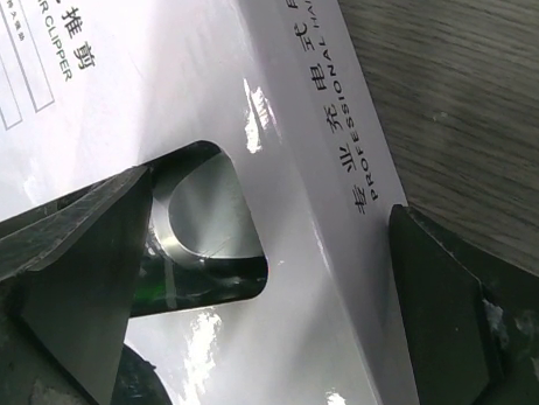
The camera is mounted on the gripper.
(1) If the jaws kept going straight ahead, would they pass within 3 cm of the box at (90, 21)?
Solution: No.
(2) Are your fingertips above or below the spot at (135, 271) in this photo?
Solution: Above.
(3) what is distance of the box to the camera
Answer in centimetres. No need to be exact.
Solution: 16
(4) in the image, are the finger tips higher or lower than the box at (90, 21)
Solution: Lower.
